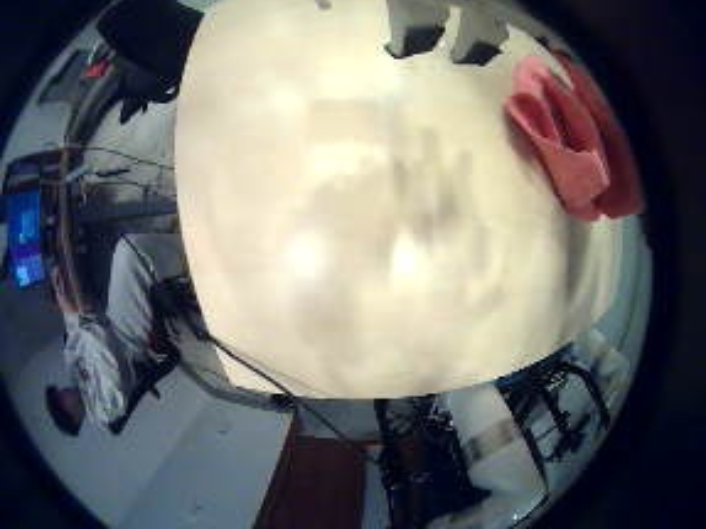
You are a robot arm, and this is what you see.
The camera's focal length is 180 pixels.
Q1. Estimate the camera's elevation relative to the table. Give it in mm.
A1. 180 mm

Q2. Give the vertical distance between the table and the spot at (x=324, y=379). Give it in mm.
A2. 0 mm

